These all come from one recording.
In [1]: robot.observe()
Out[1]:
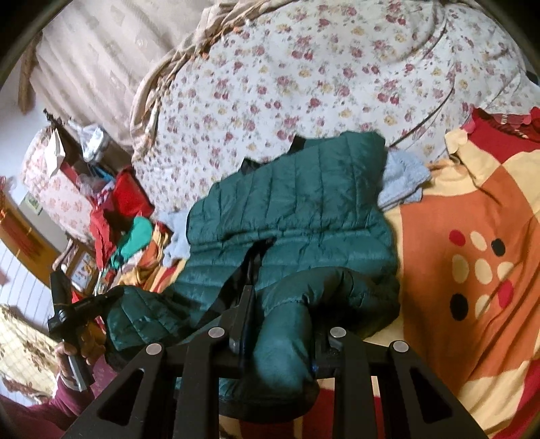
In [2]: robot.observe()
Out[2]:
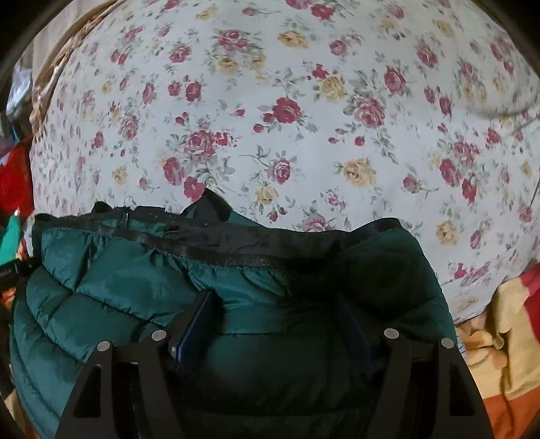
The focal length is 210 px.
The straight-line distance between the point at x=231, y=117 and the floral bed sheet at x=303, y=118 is 0.06 metres.
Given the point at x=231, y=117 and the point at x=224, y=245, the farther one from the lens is the point at x=231, y=117.
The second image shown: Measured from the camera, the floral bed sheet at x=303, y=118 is 0.15 metres away.
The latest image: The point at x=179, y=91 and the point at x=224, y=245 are 0.16 metres apart.
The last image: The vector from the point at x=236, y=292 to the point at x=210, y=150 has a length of 0.12 metres.
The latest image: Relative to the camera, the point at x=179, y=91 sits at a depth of 0.15 metres.
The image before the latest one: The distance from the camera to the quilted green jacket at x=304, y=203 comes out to 0.31 metres.
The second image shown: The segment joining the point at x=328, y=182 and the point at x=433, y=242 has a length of 0.11 metres.
